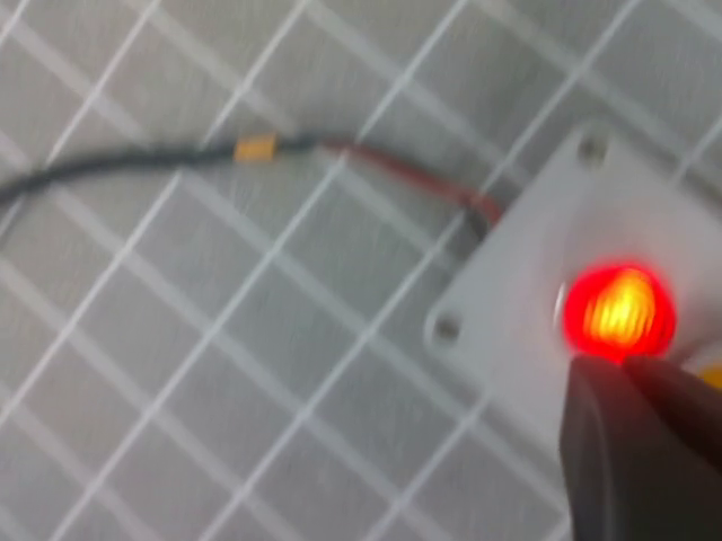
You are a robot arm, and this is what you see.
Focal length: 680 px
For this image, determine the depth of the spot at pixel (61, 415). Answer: 292 mm.
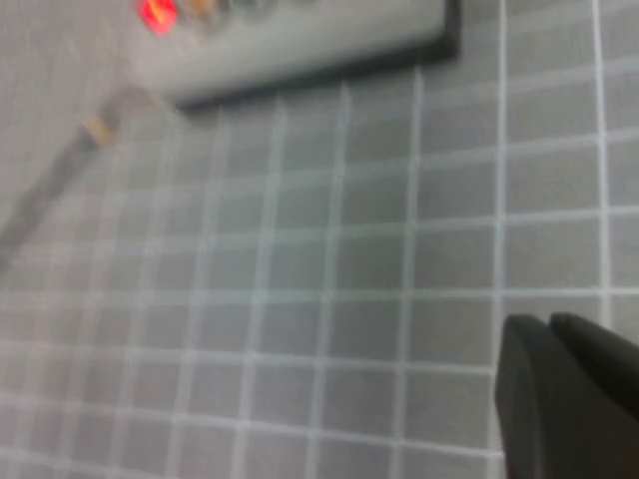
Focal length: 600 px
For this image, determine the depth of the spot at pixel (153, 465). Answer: 380 mm.
